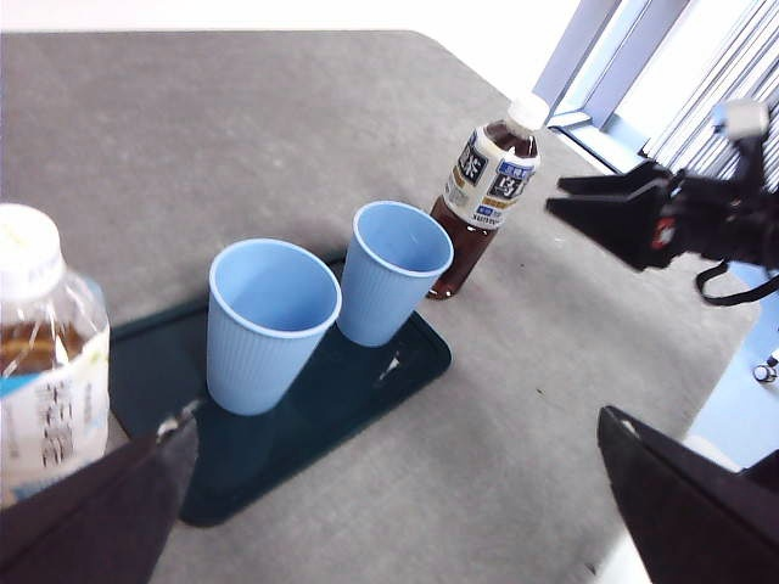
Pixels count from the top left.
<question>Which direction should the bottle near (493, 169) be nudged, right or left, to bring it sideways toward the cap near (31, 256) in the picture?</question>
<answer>left</answer>
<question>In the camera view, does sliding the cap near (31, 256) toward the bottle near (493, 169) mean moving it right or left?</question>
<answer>right</answer>
